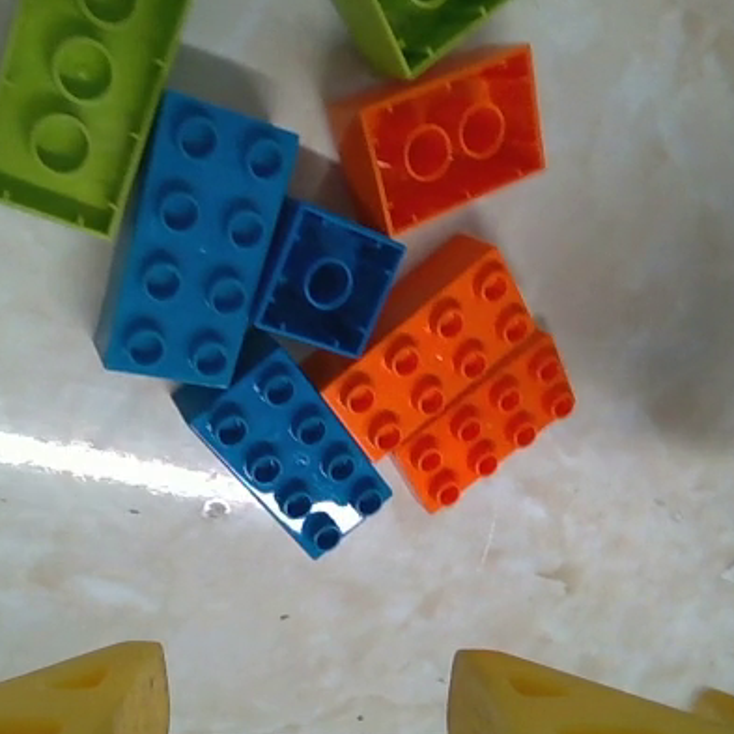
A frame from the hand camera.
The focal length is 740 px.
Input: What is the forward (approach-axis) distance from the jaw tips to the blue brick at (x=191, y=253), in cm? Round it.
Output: 10 centimetres
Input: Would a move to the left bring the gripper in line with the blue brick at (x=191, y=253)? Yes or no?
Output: yes
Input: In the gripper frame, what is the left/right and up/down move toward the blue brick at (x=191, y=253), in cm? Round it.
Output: 3 centimetres left, 3 centimetres up
